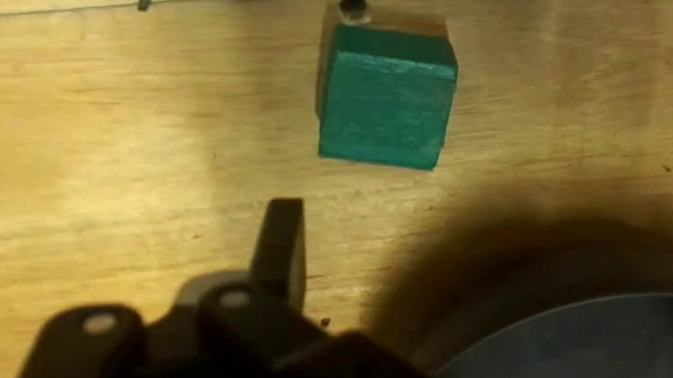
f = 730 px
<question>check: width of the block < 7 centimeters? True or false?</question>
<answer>True</answer>
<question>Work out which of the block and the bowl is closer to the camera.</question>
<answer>The block.</answer>
